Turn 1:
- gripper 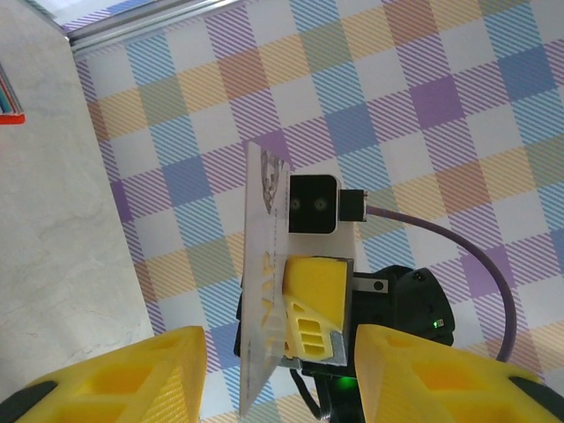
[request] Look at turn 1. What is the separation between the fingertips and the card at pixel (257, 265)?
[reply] around 3.2 cm
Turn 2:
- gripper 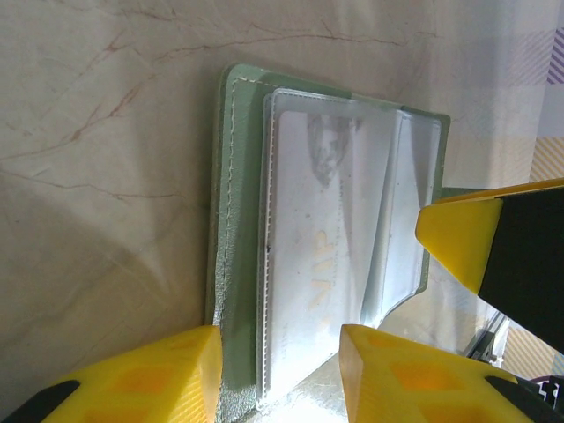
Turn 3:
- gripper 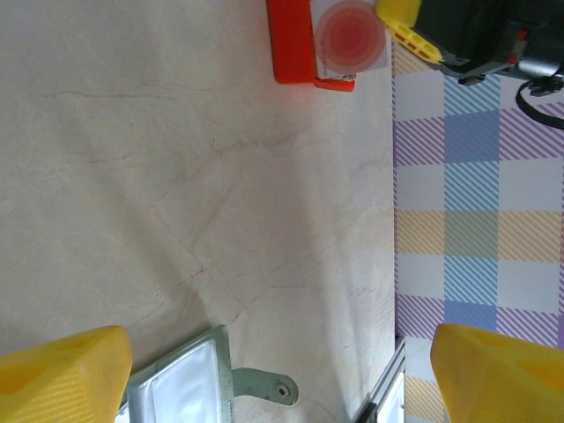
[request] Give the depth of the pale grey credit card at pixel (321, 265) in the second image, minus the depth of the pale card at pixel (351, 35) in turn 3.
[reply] -15.2 cm
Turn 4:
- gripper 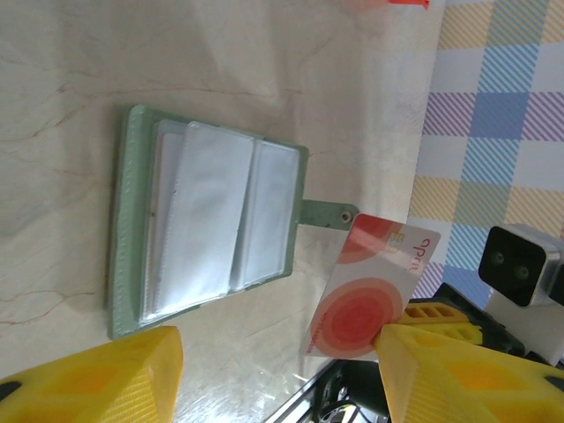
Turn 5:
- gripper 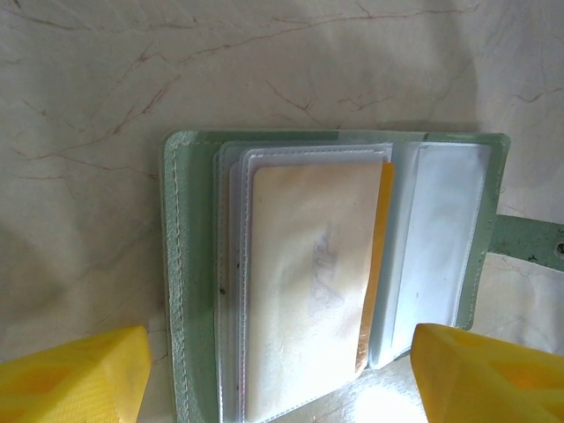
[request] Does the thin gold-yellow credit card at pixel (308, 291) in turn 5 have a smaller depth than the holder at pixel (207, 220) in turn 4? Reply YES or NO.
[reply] YES
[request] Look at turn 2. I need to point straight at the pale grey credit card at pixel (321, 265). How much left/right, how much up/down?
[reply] right 1.4 cm, up 0.6 cm
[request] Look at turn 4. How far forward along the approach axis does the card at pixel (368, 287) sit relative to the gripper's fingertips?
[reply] around 7.8 cm
